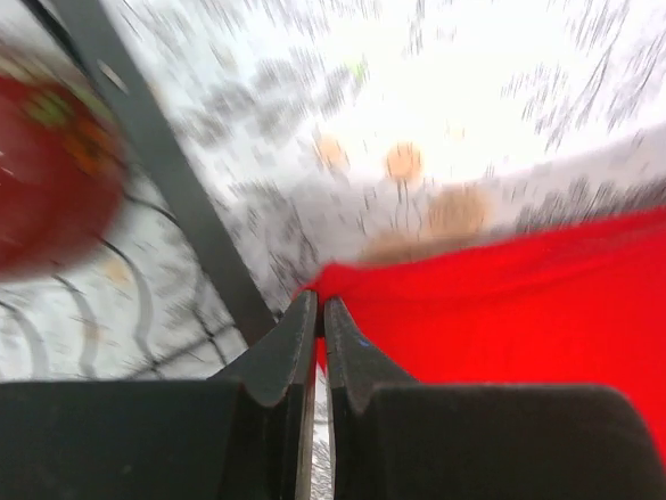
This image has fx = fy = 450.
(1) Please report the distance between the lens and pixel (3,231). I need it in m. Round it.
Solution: That's 0.19 metres.
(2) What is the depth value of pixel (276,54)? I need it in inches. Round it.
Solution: 9 inches from the camera.
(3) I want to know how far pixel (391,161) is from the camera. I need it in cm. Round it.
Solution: It's roughly 23 centimetres from the lens.
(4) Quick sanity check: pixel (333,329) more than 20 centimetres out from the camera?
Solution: no
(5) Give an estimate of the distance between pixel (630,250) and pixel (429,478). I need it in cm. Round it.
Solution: Roughly 24 centimetres in a straight line.
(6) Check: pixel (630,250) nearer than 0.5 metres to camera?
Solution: yes
